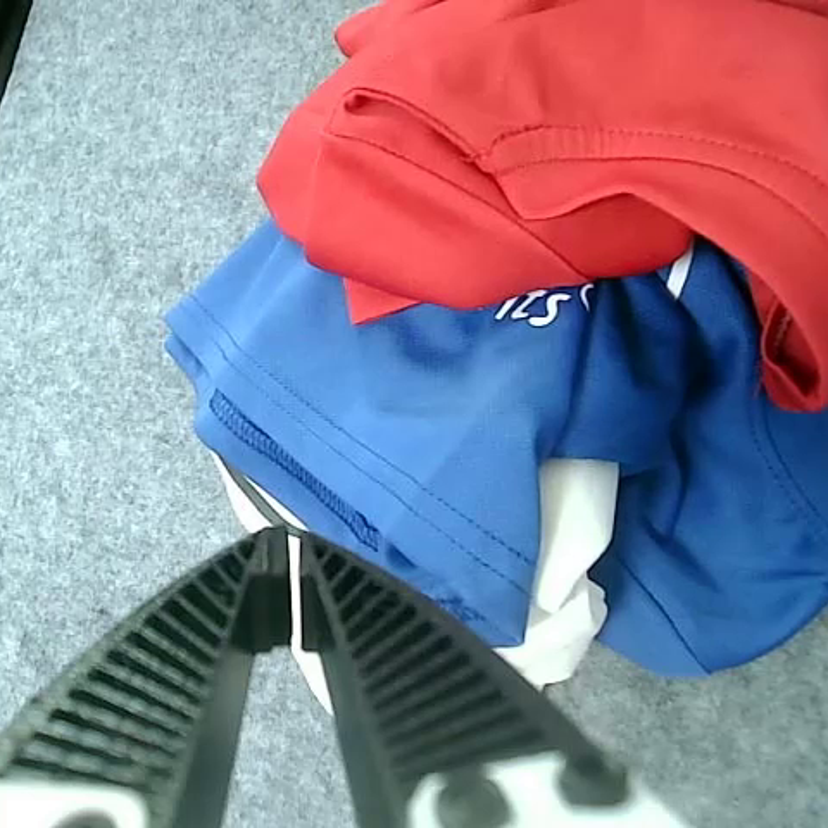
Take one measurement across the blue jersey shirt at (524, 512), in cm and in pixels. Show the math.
True size ≈ 10.0 cm
Edge pixels: (518, 642), (535, 292)
Size in pixels = √((535 − 518)² + (642 − 292)²) = 350 px
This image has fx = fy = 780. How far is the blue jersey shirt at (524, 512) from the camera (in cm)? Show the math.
Distance from the camera = focal length × true size ÷ size in pixels = 780 × 10.0 ÷ 350 = 22.3 cm
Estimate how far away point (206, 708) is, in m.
0.091
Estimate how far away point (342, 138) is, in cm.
20.8
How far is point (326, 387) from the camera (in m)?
0.262
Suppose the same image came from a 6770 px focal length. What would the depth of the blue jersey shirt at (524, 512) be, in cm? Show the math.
Distance from the camera = focal length × true size ÷ size in pixels = 6770 × 10.0 ÷ 350 = 193.4 cm
